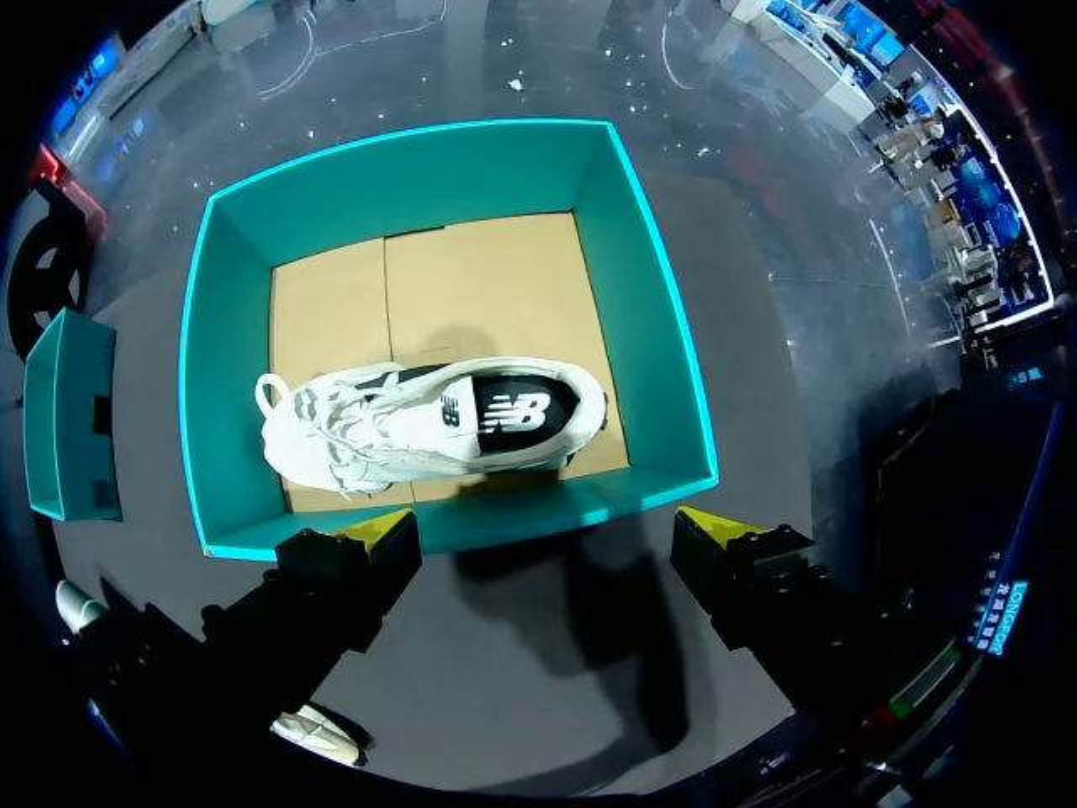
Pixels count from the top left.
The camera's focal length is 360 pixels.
would the white sneaker at pixel (372, 428) be more than 0.05 m across
Answer in JSON. Answer: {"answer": true}
which one is more distant the dark insole at pixel (525, 411) or the white sneaker at pixel (372, 428)
Answer in JSON. Answer: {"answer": "dark insole"}
What's the camera's distance to the teal shoebox at pixel (413, 180), in m? Answer in JSON. Answer: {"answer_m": 0.264}
